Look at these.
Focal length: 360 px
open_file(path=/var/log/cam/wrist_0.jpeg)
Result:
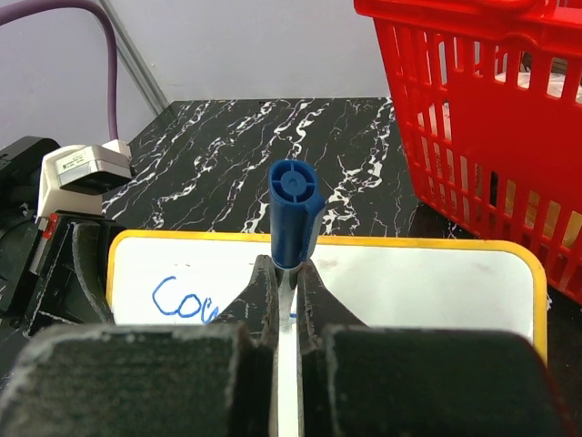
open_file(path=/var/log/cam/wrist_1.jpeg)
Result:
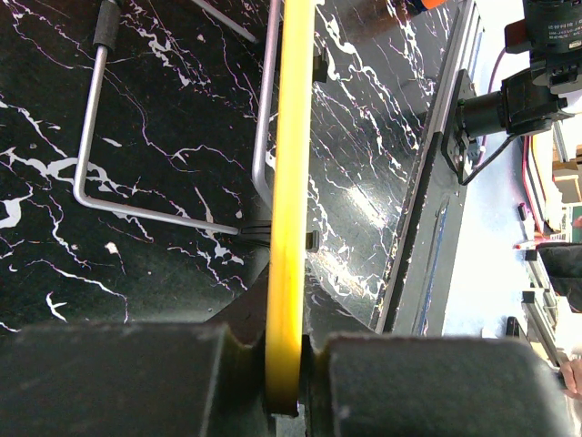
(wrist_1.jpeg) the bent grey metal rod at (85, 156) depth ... 189mm.
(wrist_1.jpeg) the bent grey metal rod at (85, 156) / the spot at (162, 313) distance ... 99mm.
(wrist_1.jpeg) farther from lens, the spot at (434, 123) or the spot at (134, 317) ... The spot at (434, 123).
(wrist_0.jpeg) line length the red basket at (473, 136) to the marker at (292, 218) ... 238mm.
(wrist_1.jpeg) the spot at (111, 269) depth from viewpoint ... 195mm.
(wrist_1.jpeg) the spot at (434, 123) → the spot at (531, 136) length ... 526mm.
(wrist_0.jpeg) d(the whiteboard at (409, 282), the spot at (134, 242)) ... 207mm.
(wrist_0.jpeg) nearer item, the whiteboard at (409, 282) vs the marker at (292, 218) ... The marker.
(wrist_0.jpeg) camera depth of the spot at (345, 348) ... 39mm.
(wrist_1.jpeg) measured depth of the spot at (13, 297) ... 163mm.
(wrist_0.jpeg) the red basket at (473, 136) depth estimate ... 271mm.
